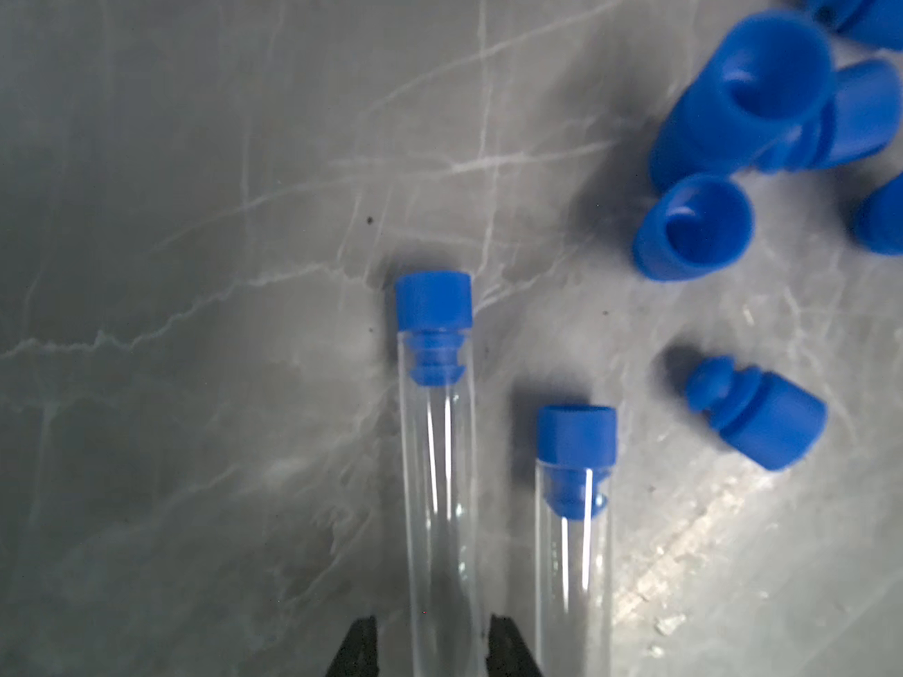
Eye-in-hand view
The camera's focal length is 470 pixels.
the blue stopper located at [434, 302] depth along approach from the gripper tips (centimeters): 2.4
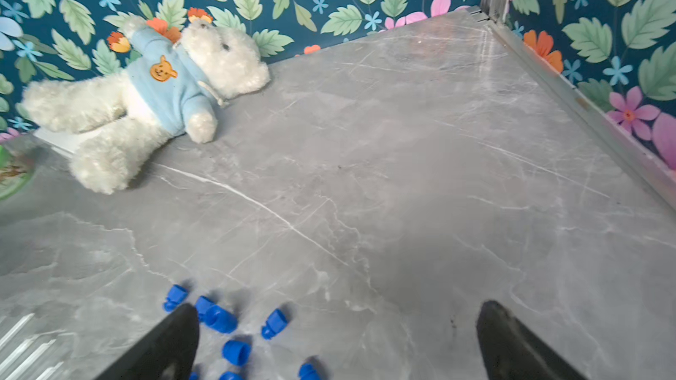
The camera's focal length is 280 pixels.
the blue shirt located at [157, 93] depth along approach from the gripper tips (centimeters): 32.8
